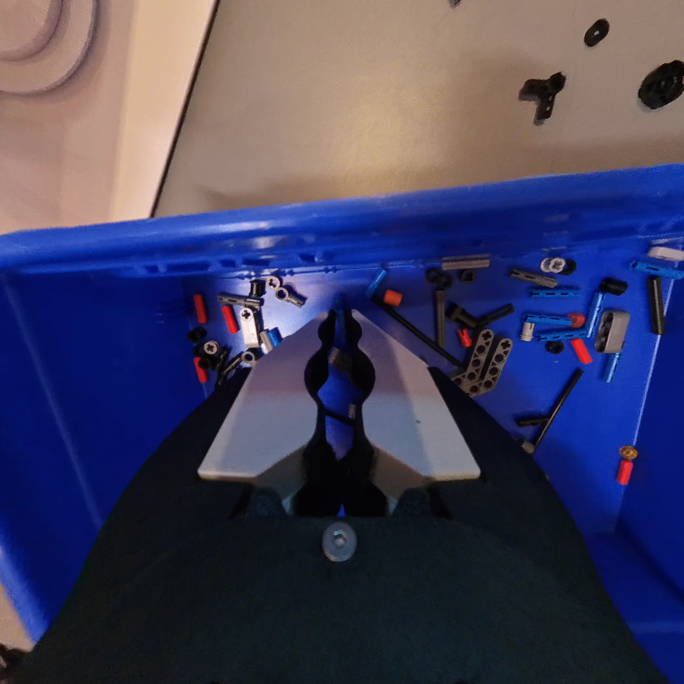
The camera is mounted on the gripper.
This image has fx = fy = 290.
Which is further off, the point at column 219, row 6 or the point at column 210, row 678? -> the point at column 219, row 6
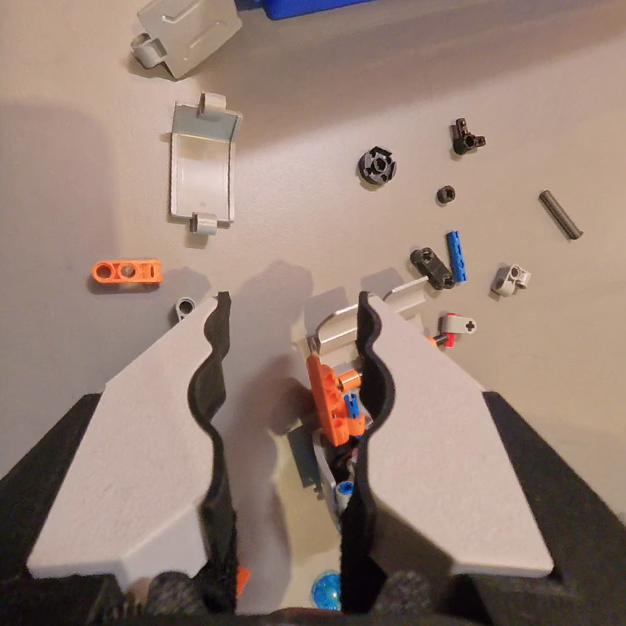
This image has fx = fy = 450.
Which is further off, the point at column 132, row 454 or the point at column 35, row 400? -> the point at column 35, row 400
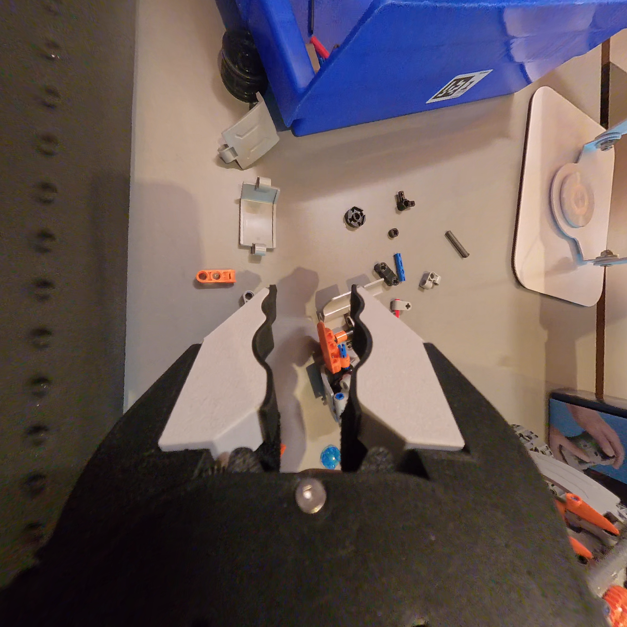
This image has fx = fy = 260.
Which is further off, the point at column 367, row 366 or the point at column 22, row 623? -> the point at column 22, row 623
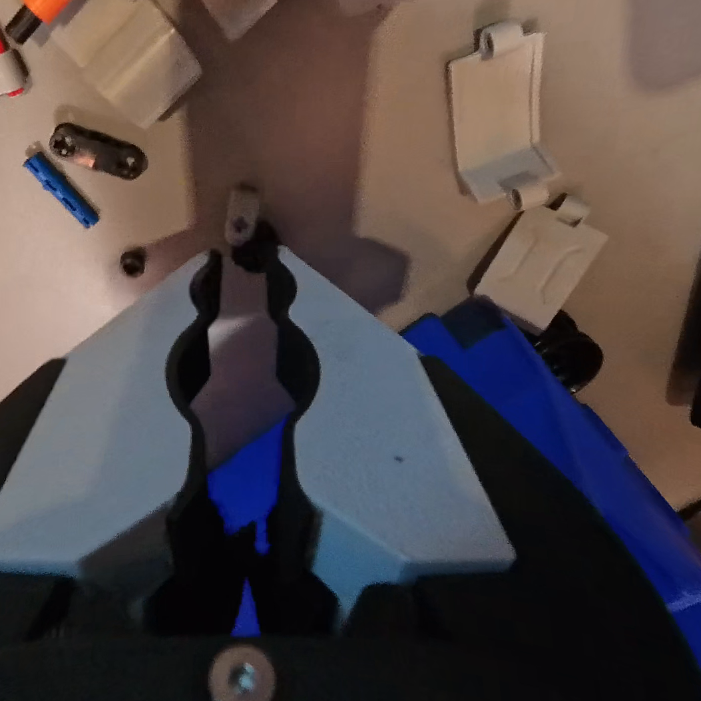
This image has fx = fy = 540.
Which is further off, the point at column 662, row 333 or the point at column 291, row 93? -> the point at column 662, row 333
